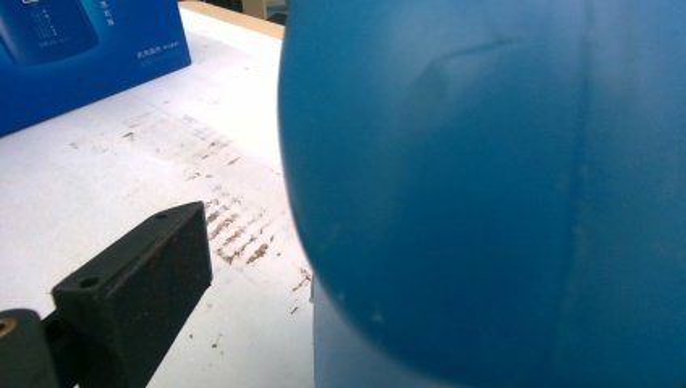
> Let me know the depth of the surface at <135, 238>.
75 mm
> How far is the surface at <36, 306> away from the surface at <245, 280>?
107 mm
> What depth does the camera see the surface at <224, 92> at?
358 mm
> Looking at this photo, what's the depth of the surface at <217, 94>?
356 mm
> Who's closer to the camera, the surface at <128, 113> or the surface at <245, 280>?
The surface at <245, 280>
